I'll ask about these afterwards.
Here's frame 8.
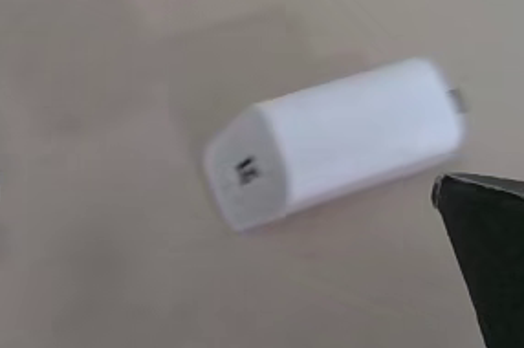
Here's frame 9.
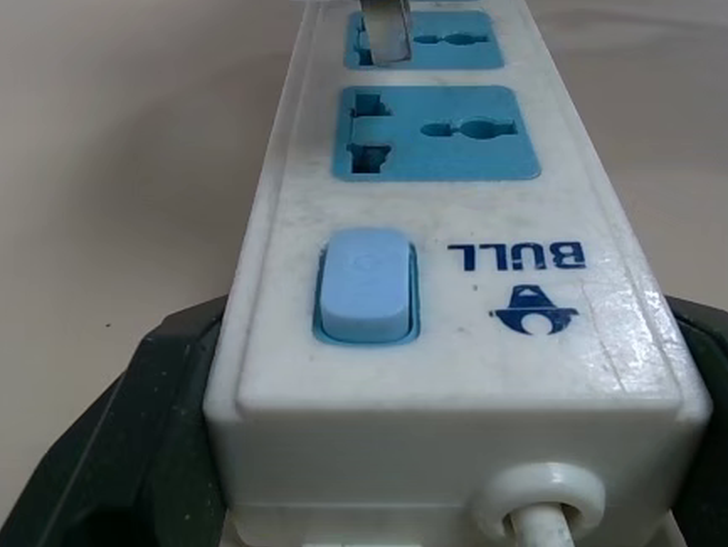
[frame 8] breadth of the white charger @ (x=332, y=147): 2.3 centimeters
